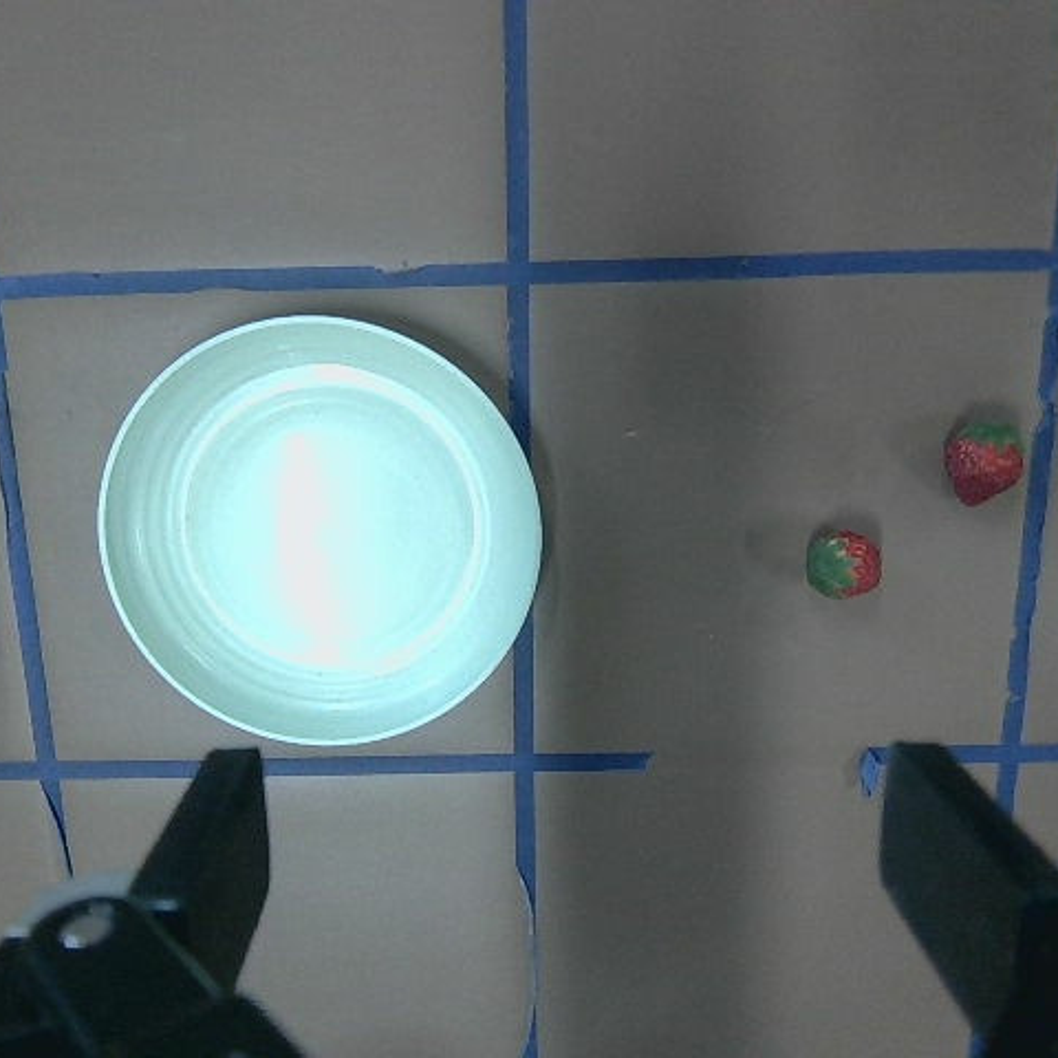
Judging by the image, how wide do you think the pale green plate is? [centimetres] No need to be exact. 20 cm.
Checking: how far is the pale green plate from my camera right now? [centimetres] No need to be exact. 47 cm.
